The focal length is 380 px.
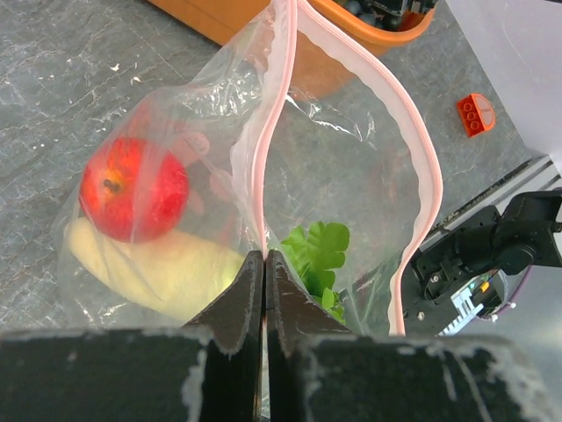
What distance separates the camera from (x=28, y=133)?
1.196ft

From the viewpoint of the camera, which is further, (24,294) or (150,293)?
(24,294)

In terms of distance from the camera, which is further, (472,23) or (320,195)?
(472,23)

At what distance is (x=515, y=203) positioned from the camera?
0.470 meters

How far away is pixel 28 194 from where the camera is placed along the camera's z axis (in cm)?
35.3

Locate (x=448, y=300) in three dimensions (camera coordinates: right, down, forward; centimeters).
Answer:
(23.0, 12.3, 52.8)

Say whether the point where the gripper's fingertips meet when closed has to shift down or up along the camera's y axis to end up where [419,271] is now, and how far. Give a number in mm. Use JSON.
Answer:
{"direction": "down", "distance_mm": 62}

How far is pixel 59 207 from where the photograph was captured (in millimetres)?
362

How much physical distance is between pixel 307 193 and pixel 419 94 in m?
0.298

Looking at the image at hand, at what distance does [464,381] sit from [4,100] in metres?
0.455

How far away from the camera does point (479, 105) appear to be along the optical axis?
2.015 feet

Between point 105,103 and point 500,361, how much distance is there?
0.443m

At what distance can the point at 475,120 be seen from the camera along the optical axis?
0.618 meters

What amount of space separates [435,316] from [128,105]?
46.5 centimetres

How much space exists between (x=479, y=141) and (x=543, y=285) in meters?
0.253

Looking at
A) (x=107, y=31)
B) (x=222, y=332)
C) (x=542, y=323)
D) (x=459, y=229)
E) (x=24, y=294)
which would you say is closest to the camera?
(x=222, y=332)

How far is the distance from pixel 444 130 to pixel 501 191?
0.141m

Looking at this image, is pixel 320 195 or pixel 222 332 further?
pixel 320 195

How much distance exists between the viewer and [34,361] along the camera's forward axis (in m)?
0.031

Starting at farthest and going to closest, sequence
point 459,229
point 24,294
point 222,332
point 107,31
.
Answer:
point 459,229 → point 107,31 → point 24,294 → point 222,332

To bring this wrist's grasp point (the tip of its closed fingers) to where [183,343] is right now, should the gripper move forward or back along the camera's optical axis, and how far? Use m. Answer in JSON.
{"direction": "back", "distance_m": 0.116}

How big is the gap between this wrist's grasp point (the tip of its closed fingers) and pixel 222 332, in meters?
0.074

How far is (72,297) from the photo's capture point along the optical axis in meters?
0.338

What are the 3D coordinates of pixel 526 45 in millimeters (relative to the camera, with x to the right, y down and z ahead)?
(418, -283, 655)

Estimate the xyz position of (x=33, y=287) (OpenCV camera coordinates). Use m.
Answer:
(-0.227, 0.070, 0.338)

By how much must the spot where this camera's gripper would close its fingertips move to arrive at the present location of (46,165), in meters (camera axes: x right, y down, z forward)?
(-0.225, -0.064, 0.216)

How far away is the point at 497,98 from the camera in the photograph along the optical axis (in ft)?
2.272
